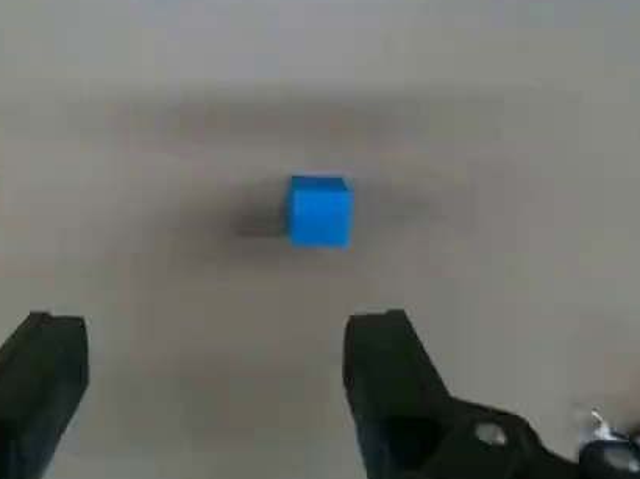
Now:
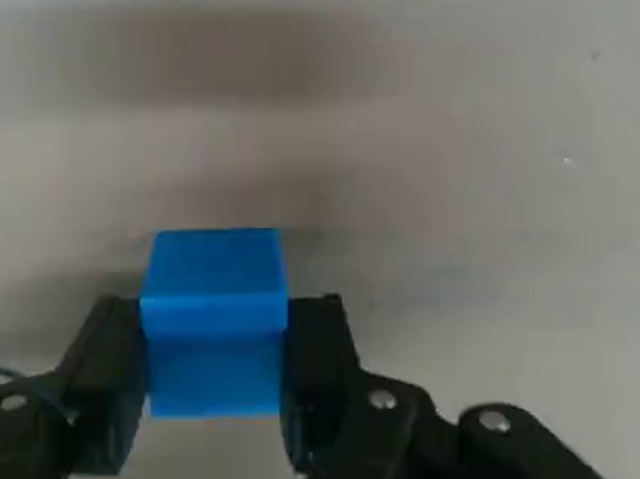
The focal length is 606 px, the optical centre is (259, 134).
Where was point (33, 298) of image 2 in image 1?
[236, 195]
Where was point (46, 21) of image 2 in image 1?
[262, 77]
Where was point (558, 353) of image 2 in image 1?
[469, 245]
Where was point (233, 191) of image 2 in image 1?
[328, 153]
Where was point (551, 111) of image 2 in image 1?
[465, 130]
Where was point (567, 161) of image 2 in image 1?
[472, 153]
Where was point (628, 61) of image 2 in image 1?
[498, 111]
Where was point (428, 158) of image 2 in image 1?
[411, 146]
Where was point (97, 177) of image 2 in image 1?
[272, 143]
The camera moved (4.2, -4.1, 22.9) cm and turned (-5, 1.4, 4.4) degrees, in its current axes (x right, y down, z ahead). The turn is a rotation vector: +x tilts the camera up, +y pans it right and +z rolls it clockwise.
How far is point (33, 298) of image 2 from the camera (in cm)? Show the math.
Same point in image 1: (236, 195)
Lens distortion: small
Without the rotation = (236, 195) rotated by (5, -1.4, -4.4) degrees = (224, 144)
Disparity in x = 224 − 33 = 191 px
Pixels from centre = 224 − 259 = -35 px
Depth = (focal length × move right − pixels from centre × move ahead) ÷ disparity = (606 × 4.2 − (-35) × 22.9) ÷ 191 = (2545.2 − (-801.5)) ÷ 191 = 3346.7 ÷ 191 = 17.5 cm
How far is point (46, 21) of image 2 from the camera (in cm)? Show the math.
Same point in image 1: (262, 77)
Lens distortion: small
Without the rotation = (262, 77) rotated by (5, -1.4, -4.4) degrees = (241, 24)
Disparity in x = 241 − 46 = 195 px
Pixels from centre = 241 − 259 = -18 px
Depth = (focal length × move right − pixels from centre × move ahead) ÷ disparity = (606 × 4.2 − (-18) × 22.9) ÷ 195 = (2545.2 − (-412.2)) ÷ 195 = 2957.4 ÷ 195 = 15.2 cm
